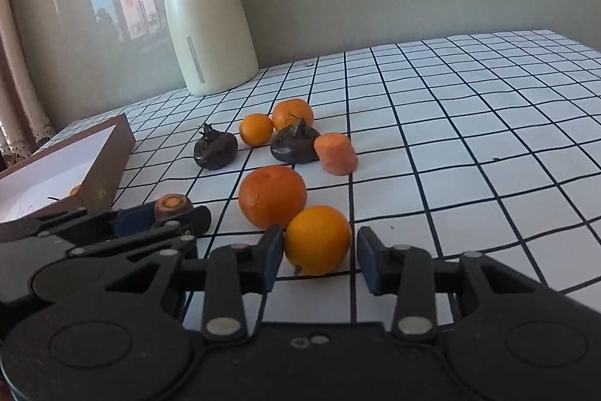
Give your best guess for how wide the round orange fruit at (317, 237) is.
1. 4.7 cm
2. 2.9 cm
2

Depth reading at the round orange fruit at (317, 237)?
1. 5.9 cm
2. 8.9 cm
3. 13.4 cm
3

